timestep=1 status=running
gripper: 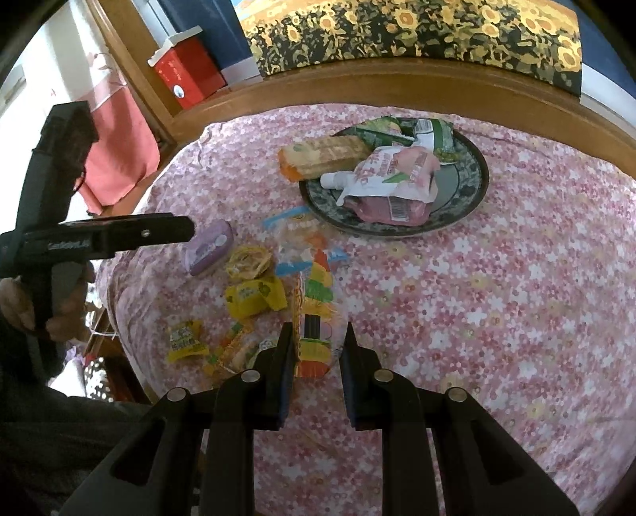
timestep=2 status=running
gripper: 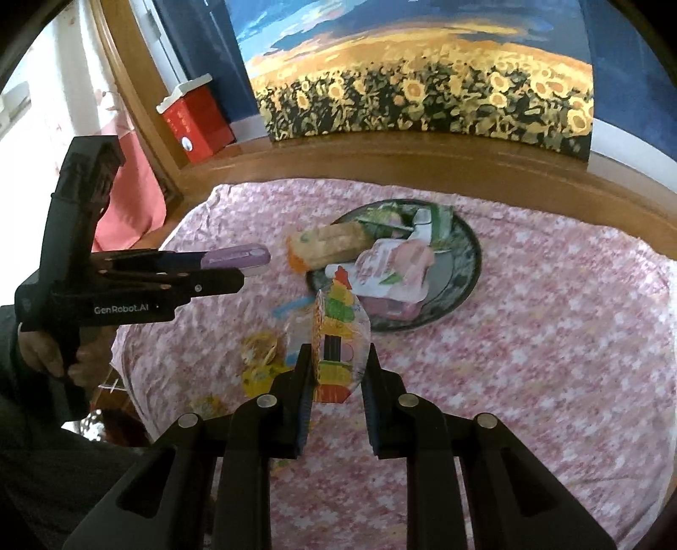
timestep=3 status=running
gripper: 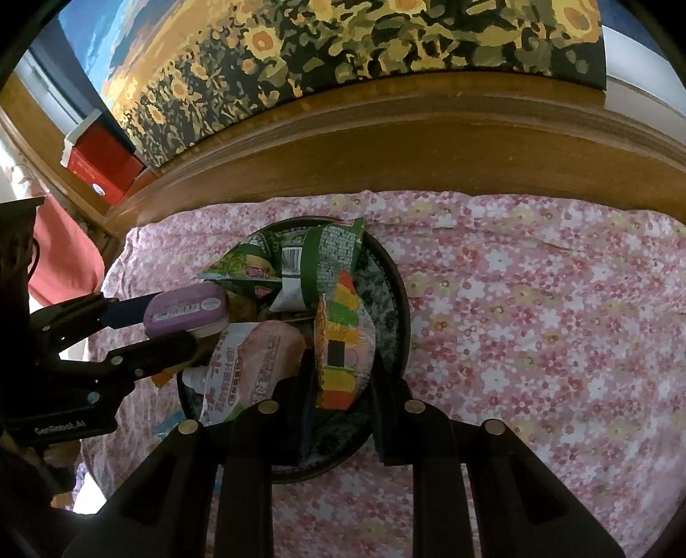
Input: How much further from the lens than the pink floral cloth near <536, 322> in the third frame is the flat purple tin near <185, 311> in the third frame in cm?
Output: 3 centimetres.
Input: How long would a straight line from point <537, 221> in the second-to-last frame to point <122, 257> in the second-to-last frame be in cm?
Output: 39 centimetres.
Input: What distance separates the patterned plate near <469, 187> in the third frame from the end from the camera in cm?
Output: 17 centimetres.
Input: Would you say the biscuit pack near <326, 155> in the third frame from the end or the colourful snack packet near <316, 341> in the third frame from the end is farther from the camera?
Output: The biscuit pack.
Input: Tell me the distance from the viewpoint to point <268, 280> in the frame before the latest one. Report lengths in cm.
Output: 29 centimetres.
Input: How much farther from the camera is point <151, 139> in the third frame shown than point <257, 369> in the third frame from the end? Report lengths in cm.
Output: 16 centimetres.
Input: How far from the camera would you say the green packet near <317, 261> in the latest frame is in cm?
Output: 13 centimetres.
